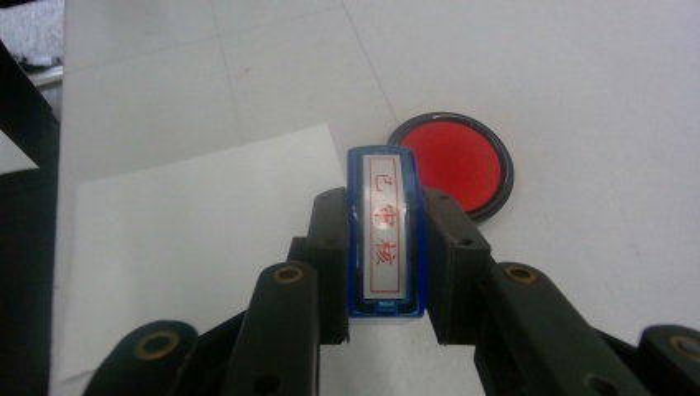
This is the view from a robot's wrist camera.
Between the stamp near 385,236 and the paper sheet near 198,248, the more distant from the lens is the paper sheet.
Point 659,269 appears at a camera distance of eighteen centimetres.
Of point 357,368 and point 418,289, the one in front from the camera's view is point 418,289.
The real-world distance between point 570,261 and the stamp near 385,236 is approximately thirteen centimetres.
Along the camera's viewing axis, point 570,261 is eighteen centimetres out.
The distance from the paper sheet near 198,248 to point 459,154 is fifteen centimetres.
